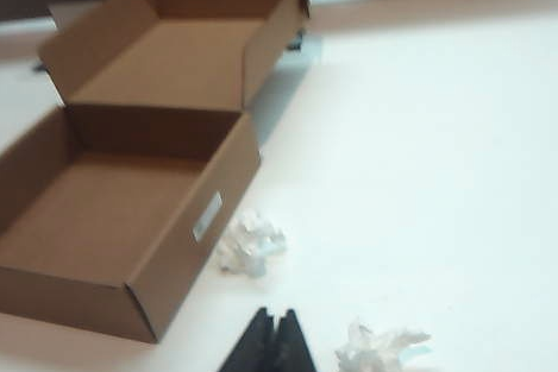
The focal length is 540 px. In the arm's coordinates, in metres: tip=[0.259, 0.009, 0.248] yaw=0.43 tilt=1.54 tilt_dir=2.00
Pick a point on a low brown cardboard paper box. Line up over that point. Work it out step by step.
Low brown cardboard paper box: pixel (89, 228)
Spot straight below the gripper: below the image
Gap right in the image ~ -0.228 m
Gap up in the image ~ 0.272 m
Image right, in the arm's axes = (cos(yaw), sin(yaw)) = (cos(0.43), sin(0.43)) = (0.909, 0.417)
Image up, in the arm's axes = (-sin(yaw), cos(yaw)) = (-0.417, 0.909)
Move = gap right * image right + gap up * image up = -0.228 * (0.909, 0.417) + 0.272 * (-0.417, 0.909) = (-0.321, 0.152) m
Goal = tip + move = (0.259, 0.009) + (-0.321, 0.152) = (-0.062, 0.161) m
Length of the move = sqrt((-0.321)**2 + 0.152**2) = 0.355 m
Lined up already (within 0.02 m)? 0.355 >= 0.02, so no
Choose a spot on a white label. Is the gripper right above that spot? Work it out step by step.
White label: pixel (217, 202)
Spot straight below the gripper: below the image
Gap right in the image ~ -0.107 m
Gap up in the image ~ 0.256 m
Image right, in the arm's axes = (cos(yaw), sin(yaw)) = (cos(0.43), sin(0.43)) = (0.909, 0.417)
Image up, in the arm's axes = (-sin(yaw), cos(yaw)) = (-0.417, 0.909)
Move = gap right * image right + gap up * image up = -0.107 * (0.909, 0.417) + 0.256 * (-0.417, 0.909) = (-0.204, 0.188) m
Goal = tip + move = (0.259, 0.009) + (-0.204, 0.188) = (0.055, 0.197) m
Length of the move = sqrt((-0.204)**2 + 0.188**2) = 0.277 m
Lined up (within 0.02 m)? 0.277 >= 0.02, so no
